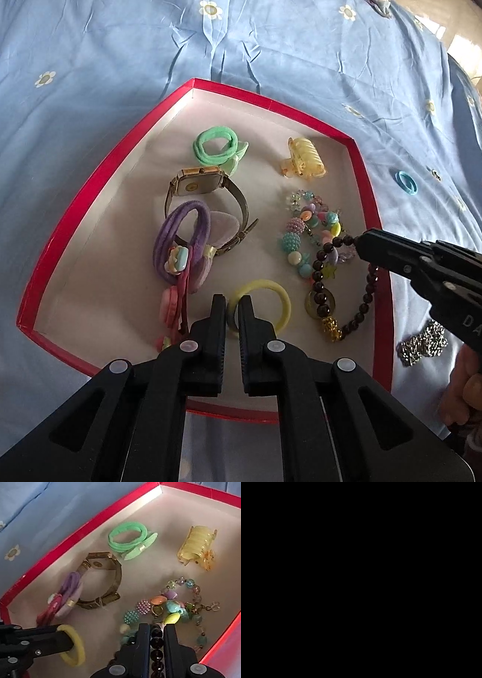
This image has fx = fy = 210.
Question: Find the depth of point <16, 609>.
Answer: About 9.8 in.

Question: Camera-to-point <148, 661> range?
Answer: About 3.6 in.

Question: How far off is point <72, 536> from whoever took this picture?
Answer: About 10.1 in.

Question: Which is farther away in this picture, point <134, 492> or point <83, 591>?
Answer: Point <134, 492>.

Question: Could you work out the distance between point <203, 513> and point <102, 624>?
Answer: About 7.0 in.

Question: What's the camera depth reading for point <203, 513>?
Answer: About 9.2 in.

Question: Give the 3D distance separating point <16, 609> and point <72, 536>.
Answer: About 4.8 in.

